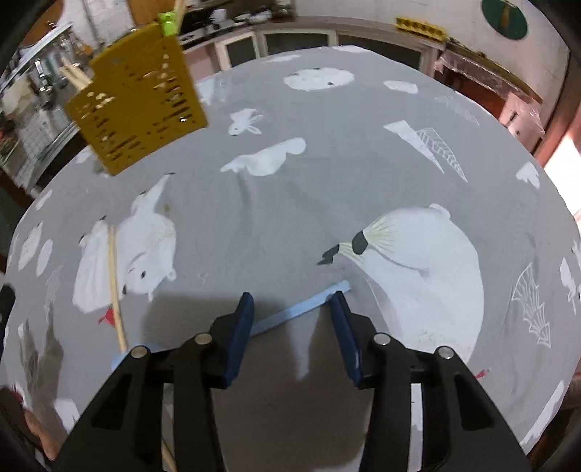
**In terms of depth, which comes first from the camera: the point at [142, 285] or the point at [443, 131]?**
The point at [142, 285] is closer to the camera.

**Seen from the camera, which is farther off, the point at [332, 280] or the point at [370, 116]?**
It would be the point at [370, 116].

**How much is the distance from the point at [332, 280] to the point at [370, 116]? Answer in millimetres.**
191 mm or so.

